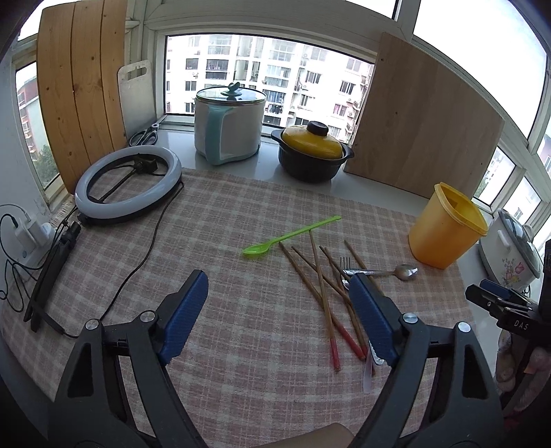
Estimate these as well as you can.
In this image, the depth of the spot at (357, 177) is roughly 55.0cm.
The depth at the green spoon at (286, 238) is 33.5cm.
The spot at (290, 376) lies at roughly 19.8cm from the camera.
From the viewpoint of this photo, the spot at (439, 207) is 30.1cm away.
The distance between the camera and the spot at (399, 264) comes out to 34.2cm.
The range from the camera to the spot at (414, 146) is 47.8cm.
